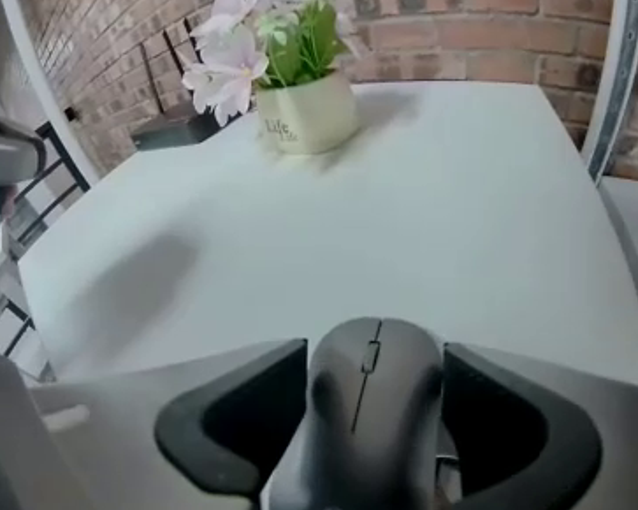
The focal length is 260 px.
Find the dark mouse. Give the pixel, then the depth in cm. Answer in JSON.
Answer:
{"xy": [377, 451], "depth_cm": 9.5}

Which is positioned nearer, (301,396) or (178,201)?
(301,396)

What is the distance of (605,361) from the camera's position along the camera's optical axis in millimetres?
83

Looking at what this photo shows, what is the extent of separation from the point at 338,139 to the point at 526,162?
20.3 cm

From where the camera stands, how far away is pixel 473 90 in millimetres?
317

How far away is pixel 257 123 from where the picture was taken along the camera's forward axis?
427 millimetres

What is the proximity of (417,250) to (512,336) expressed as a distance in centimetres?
7.9

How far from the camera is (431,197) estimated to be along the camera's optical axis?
7.62 inches

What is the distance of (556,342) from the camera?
0.10m

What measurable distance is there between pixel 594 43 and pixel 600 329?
1.541 feet

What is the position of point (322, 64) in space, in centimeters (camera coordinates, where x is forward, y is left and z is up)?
(24.8, 0.4, 20.6)

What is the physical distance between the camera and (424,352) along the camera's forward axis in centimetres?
11.4

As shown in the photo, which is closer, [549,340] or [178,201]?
[549,340]

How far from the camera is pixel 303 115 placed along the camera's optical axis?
0.26m

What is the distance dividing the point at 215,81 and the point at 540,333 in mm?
333

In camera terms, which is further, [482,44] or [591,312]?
[482,44]

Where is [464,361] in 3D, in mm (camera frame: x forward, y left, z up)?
(87, -52, -41)

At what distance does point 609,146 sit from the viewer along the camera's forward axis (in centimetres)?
25.2
